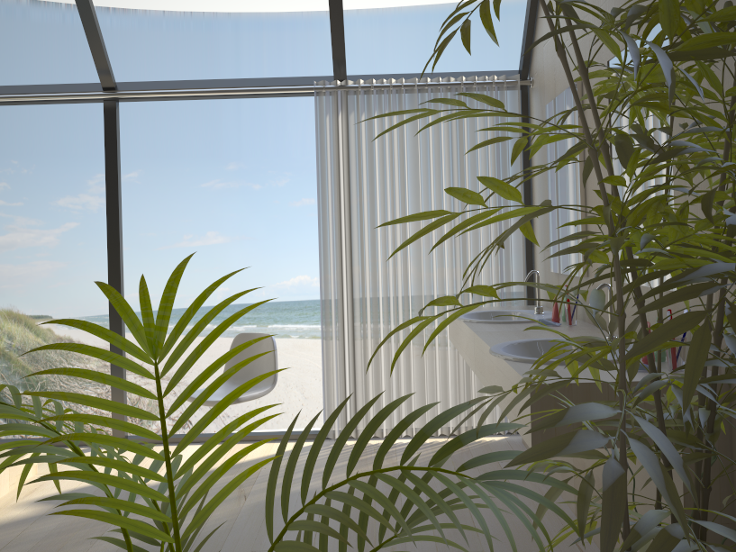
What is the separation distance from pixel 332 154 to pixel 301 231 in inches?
410

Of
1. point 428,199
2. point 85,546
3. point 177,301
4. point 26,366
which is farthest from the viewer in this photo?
point 177,301

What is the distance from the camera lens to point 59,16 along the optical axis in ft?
45.5

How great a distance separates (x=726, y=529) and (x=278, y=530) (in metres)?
2.64

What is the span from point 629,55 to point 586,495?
220 cm

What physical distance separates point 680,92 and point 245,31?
1462cm

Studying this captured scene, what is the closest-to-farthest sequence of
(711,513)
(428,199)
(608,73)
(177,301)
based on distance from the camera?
(608,73) < (711,513) < (428,199) < (177,301)

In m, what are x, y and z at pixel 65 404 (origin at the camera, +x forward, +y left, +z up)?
(14.14, 5.31, -2.25)

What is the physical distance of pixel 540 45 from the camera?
14.1ft

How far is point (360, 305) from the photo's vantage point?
467 centimetres

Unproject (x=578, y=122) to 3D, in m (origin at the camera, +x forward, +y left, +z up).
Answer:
(3.48, -0.93, 0.68)

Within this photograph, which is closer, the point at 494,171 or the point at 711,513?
the point at 711,513

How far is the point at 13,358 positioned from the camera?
13.7 metres

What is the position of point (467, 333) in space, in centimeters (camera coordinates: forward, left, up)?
(357, -45, -26)

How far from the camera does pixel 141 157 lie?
14.5 meters

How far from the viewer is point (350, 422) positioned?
3.50ft

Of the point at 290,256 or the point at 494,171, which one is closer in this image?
the point at 494,171

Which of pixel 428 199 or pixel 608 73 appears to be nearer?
pixel 608 73

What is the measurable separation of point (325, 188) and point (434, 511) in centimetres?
365

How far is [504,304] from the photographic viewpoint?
4.65 metres

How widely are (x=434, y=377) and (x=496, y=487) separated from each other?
12.0ft

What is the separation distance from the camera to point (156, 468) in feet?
3.81

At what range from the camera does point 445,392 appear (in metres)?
4.65
